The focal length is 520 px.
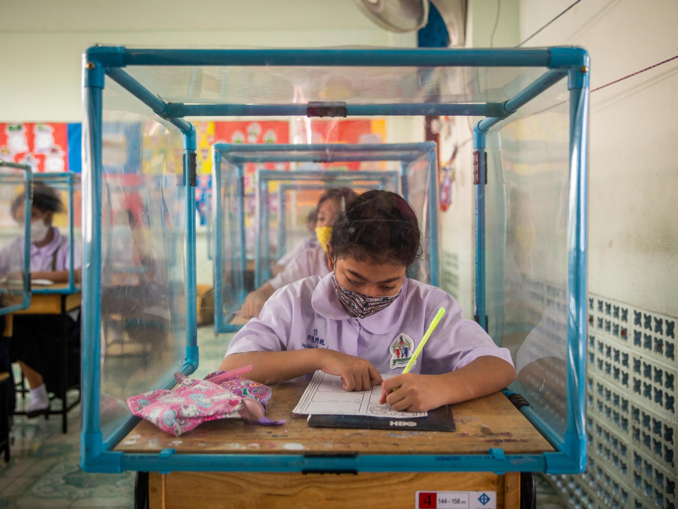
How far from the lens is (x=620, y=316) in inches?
59.7

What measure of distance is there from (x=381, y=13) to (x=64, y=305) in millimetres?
2348

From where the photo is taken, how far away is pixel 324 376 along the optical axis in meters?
1.09

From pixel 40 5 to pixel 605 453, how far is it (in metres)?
5.80

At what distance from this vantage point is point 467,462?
2.46ft

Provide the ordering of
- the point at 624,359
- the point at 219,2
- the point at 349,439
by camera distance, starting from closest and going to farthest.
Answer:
the point at 349,439
the point at 624,359
the point at 219,2

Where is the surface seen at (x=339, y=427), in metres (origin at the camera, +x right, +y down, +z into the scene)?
(0.00, 0.27, 0.82)

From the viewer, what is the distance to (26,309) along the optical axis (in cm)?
266

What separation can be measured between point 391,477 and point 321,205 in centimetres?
136

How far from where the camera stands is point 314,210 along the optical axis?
2094 millimetres

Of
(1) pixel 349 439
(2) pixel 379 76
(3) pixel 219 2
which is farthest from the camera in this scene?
(3) pixel 219 2

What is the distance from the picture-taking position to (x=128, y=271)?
1.01 metres

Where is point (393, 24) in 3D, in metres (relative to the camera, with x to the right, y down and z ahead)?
(0.27, -1.15, 2.59)

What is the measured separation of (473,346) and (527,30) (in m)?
1.89

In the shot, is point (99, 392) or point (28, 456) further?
point (28, 456)

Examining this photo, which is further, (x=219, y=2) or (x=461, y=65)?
(x=219, y=2)

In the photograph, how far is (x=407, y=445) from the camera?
763 mm

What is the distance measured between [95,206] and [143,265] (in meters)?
0.31

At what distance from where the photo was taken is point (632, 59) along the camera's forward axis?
57.3 inches

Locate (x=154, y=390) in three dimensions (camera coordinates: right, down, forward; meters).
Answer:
(-0.40, 0.29, 1.12)

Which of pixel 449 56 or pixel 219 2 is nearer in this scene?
pixel 449 56

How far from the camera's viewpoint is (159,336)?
3.97 feet

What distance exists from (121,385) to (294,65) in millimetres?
662
